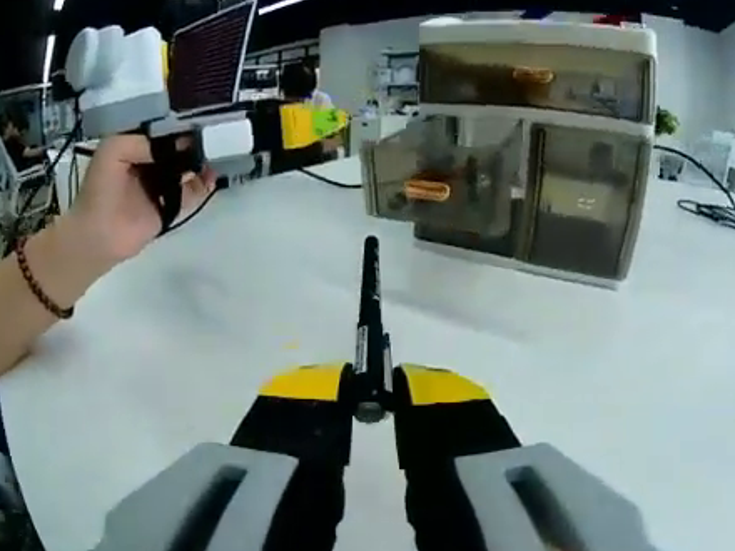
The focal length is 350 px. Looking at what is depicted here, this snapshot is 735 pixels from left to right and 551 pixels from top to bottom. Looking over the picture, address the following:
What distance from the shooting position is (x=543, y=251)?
302 mm

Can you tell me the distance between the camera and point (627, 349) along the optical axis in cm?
20.2

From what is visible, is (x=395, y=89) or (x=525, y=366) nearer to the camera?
(x=525, y=366)

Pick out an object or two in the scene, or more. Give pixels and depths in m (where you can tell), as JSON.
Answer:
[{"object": "black pen", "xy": [366, 318]}, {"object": "small drawer organiser", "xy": [530, 151], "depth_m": 0.272}]

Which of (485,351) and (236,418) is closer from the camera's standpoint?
(236,418)

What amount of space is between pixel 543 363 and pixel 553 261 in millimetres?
130

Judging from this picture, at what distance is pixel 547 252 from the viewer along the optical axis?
0.987ft

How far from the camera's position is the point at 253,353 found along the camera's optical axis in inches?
8.92

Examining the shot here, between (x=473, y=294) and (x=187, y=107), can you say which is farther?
(x=187, y=107)

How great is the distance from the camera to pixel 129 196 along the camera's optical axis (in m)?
0.191

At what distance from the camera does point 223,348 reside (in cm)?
22.9

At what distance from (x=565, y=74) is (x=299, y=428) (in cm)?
30.8

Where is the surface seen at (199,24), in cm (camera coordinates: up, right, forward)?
(55.0, -39.0, 58.0)

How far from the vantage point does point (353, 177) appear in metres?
0.701

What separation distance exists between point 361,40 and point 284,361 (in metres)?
6.139

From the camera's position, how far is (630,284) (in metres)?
0.278

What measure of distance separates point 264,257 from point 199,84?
505 mm

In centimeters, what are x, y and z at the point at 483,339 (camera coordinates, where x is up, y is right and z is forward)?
(-4.7, 8.0, 23.6)
